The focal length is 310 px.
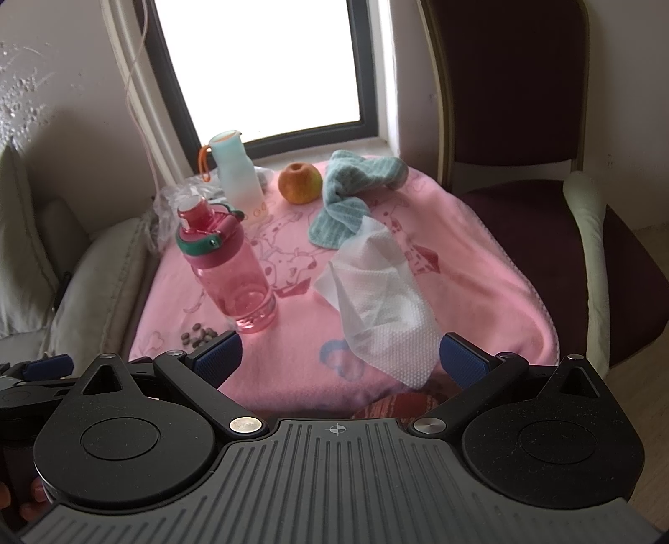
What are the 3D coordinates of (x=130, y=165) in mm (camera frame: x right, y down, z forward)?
(-470, -220, 560)

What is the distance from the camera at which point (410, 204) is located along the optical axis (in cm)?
54.8

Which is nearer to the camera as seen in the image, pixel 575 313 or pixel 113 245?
pixel 575 313

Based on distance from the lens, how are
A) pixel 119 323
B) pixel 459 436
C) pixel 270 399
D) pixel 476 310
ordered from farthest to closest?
pixel 119 323 → pixel 476 310 → pixel 270 399 → pixel 459 436

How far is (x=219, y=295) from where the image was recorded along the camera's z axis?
32.6 cm

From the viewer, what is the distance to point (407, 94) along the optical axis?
0.540m

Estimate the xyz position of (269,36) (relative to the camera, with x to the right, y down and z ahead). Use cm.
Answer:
(-15.3, -49.4, 53.6)

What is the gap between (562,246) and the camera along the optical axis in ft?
1.359

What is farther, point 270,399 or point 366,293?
point 366,293

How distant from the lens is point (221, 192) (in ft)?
1.817

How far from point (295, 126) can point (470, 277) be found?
54.9 centimetres

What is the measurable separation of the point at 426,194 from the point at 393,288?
25.0 centimetres

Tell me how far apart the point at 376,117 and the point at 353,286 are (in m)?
0.466

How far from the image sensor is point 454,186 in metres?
0.559

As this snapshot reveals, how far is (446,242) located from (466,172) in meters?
0.178

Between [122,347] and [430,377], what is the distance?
20.15 inches

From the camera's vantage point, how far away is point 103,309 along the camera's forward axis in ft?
1.435

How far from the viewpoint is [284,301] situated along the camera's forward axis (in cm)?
41.8

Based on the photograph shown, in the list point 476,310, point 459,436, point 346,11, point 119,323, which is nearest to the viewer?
point 459,436

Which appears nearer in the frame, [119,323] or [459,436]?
[459,436]

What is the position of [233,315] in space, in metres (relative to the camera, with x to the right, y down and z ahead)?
(-0.125, 0.062, 0.350)

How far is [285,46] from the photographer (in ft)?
1.839

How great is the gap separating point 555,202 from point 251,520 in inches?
25.15
